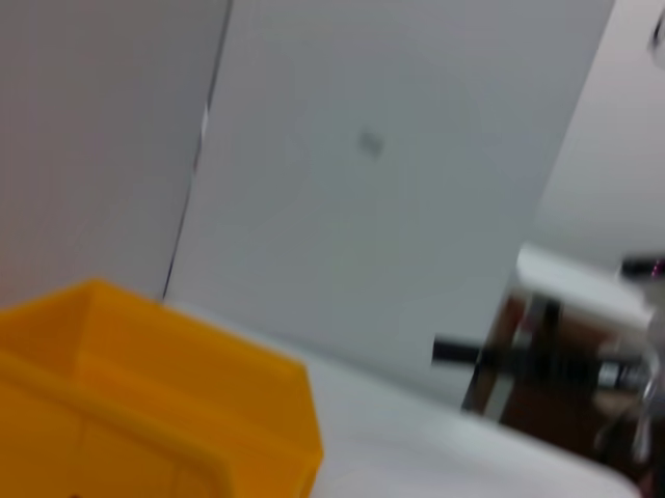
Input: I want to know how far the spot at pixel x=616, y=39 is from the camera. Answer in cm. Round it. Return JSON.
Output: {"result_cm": 222}
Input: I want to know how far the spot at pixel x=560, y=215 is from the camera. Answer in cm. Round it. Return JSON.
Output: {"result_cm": 241}
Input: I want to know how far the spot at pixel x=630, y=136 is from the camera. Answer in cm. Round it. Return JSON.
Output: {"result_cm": 228}
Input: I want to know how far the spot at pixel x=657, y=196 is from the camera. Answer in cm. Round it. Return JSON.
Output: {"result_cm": 232}
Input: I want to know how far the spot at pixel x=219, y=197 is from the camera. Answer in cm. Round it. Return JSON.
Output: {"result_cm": 77}
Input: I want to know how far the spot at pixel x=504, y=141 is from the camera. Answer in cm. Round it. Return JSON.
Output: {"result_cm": 68}
